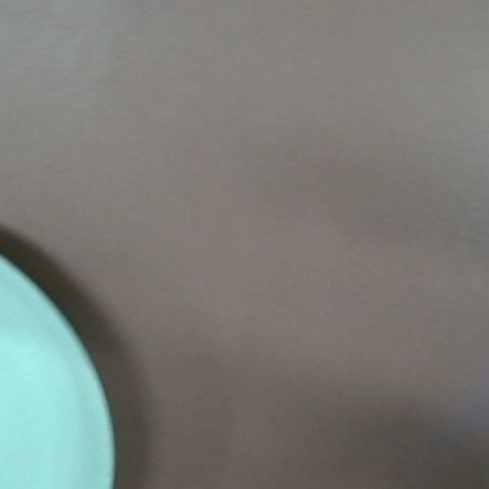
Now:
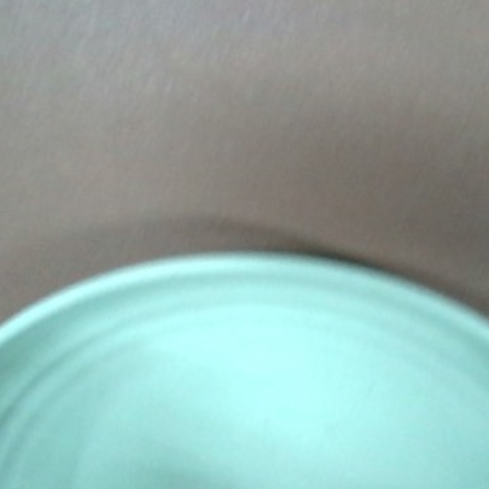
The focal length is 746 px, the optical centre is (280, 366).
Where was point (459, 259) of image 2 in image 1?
out of view
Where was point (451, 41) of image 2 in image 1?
out of view
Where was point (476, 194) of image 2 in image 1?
out of view
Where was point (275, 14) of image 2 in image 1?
out of view
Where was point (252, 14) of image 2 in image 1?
out of view
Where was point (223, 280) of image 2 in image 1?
out of view
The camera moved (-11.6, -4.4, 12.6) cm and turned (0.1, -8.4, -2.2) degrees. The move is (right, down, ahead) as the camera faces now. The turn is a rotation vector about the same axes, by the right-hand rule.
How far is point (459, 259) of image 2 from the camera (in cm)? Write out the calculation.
In image 1: out of view, so can't triangulate
Estimated depth ≈ 17.5 cm
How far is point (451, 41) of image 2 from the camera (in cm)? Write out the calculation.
In image 1: out of view, so can't triangulate
Estimated depth ≈ 15.9 cm
